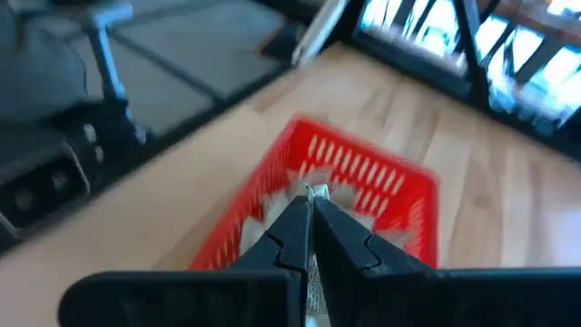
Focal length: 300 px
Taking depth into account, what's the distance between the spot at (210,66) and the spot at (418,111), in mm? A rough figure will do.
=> 1654 millimeters
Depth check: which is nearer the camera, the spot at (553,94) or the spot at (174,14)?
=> That would be the spot at (553,94).
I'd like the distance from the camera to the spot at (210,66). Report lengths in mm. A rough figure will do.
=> The depth is 1813 millimeters.
